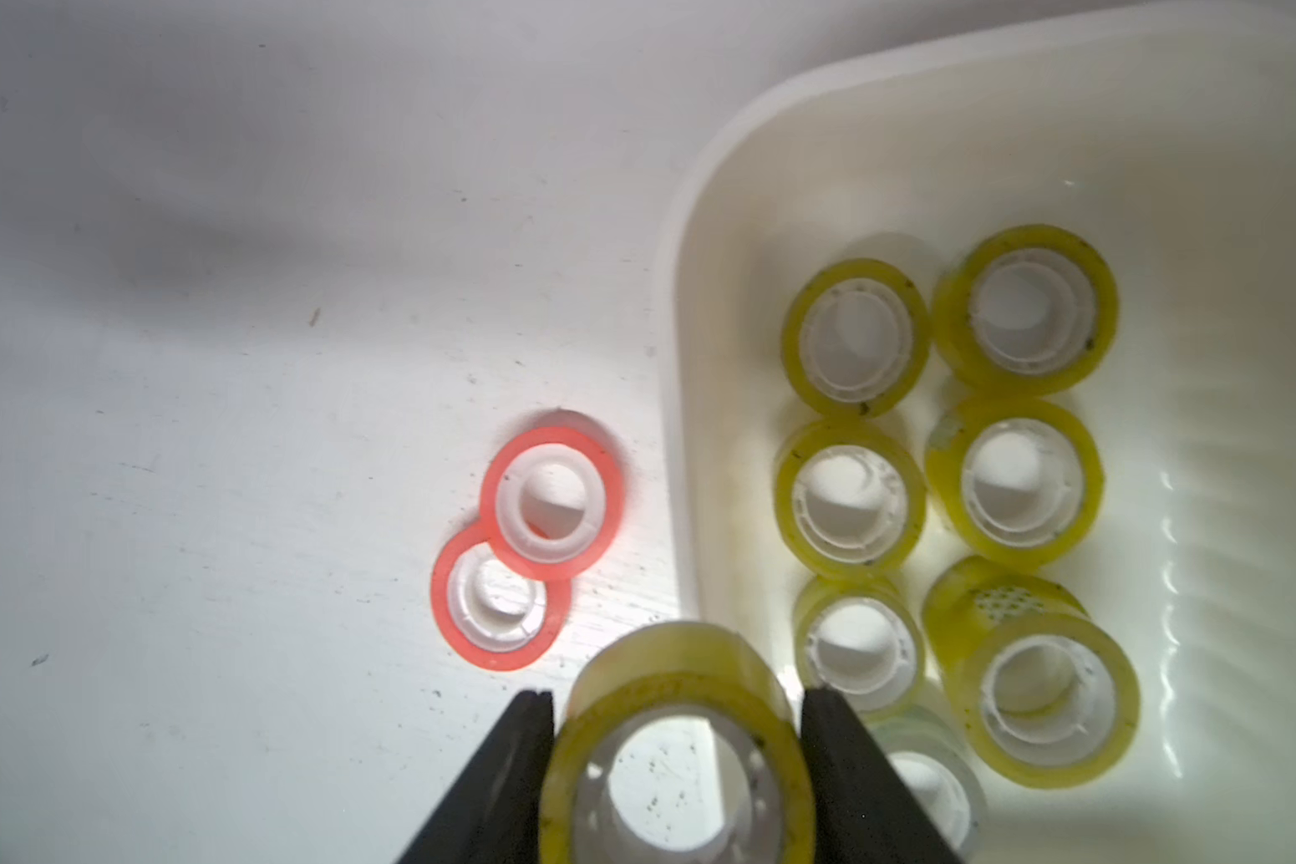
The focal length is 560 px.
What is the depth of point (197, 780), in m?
0.24
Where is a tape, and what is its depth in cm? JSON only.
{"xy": [678, 668], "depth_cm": 7.6}
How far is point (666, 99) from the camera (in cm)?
20.1
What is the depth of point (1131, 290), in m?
0.18
